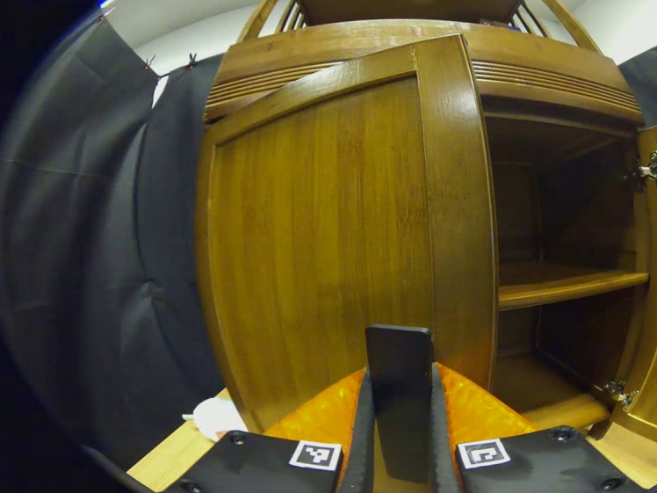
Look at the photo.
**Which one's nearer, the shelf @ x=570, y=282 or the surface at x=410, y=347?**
surface at x=410, y=347

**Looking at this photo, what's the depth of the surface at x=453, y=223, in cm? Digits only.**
13.4

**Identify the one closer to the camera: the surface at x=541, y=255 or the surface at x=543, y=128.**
surface at x=543, y=128

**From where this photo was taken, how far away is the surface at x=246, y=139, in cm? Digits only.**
22.7

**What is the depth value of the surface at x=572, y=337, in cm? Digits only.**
37.1

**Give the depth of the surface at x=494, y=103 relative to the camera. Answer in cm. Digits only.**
21.9

